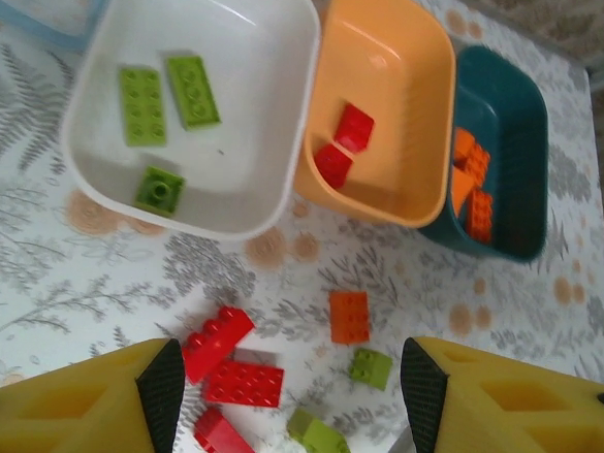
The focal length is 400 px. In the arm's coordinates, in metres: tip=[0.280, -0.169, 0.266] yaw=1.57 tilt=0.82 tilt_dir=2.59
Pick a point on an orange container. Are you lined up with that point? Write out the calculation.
Orange container: at (383, 75)
Going straight down, the gripper lands at: (133, 318)
Error right in the picture ~ 0.259 m
Error up in the picture ~ 0.267 m
Picture right, in the arm's axes = (cos(yaw), sin(yaw)) = (cos(1.57), sin(1.57)) = (0.001, 1.000)
Picture up, in the arm's axes = (-sin(yaw), cos(yaw)) = (-1.000, 0.001)
Move = error right * picture right + error up * picture up = 0.259 * (0.001, 1.000) + 0.267 * (-1.000, 0.001) = (-0.267, 0.259) m
Goal = tip + move = (0.280, -0.169) + (-0.267, 0.259) = (0.013, 0.090) m
Distance to move = sqrt((-0.267)**2 + 0.259**2) = 0.372 m
Lined up (within 0.02 m)? 0.372 >= 0.02, so no
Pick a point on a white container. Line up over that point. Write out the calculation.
White container: at (229, 54)
Going straight down, the gripper lands at: (133, 318)
Error right in the picture ~ 0.070 m
Error up in the picture ~ 0.241 m
Picture right, in the arm's axes = (cos(yaw), sin(yaw)) = (cos(1.57), sin(1.57)) = (0.001, 1.000)
Picture up, in the arm's axes = (-sin(yaw), cos(yaw)) = (-1.000, 0.001)
Move = error right * picture right + error up * picture up = 0.070 * (0.001, 1.000) + 0.241 * (-1.000, 0.001) = (-0.241, 0.070) m
Goal = tip + move = (0.280, -0.169) + (-0.241, 0.070) = (0.039, -0.099) m
Distance to move = sqrt((-0.241)**2 + 0.070**2) = 0.251 m
Lined up to begin with (within 0.02 m)? 0.251 >= 0.02, so no
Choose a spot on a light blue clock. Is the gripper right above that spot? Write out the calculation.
Light blue clock: at (23, 3)
Going straight down, the gripper lands at: (133, 318)
Error right in the picture ~ -0.094 m
Error up in the picture ~ 0.224 m
Picture right, in the arm's axes = (cos(yaw), sin(yaw)) = (cos(1.57), sin(1.57)) = (0.001, 1.000)
Picture up, in the arm's axes = (-sin(yaw), cos(yaw)) = (-1.000, 0.001)
Move = error right * picture right + error up * picture up = -0.094 * (0.001, 1.000) + 0.224 * (-1.000, 0.001) = (-0.224, -0.094) m
Goal = tip + move = (0.280, -0.169) + (-0.224, -0.094) = (0.056, -0.263) m
Distance to move = sqrt((-0.224)**2 + (-0.094)**2) = 0.243 m
Lined up (within 0.02 m)? 0.243 >= 0.02, so no
